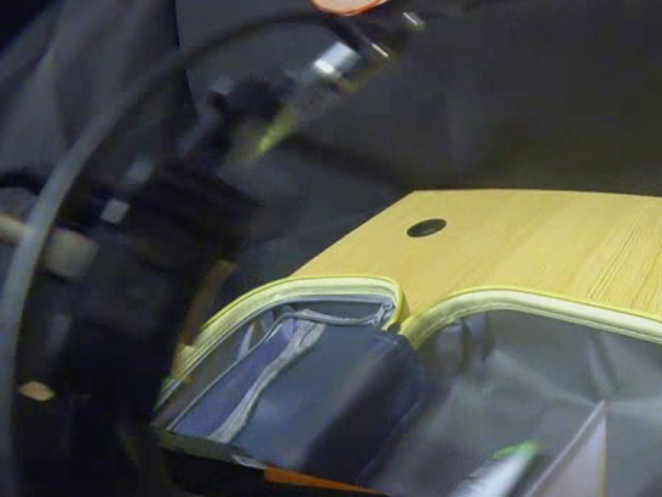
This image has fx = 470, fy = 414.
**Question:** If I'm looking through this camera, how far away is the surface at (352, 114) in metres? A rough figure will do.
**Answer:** Around 0.73 metres

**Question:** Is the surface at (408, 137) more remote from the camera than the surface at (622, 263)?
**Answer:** Yes

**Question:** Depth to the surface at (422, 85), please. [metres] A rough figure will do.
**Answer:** Around 0.60 metres

